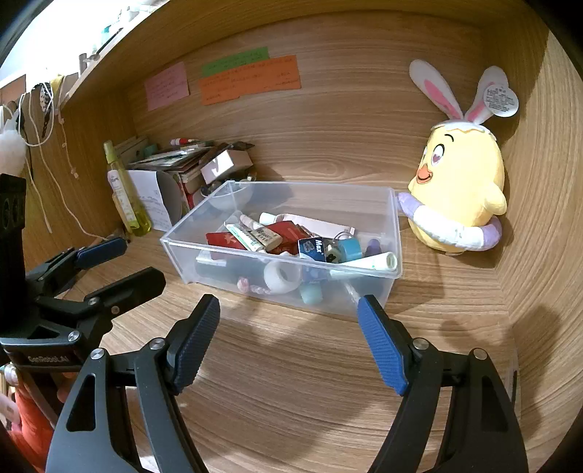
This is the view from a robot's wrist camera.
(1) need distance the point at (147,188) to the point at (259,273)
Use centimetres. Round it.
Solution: approximately 31 centimetres
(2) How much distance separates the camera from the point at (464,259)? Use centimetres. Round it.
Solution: approximately 25 centimetres
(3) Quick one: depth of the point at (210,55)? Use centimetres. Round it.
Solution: approximately 31 centimetres
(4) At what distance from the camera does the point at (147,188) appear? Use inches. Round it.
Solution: approximately 14 inches
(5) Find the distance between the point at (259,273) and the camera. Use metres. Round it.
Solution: approximately 0.22 metres
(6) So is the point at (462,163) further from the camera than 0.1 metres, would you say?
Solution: yes
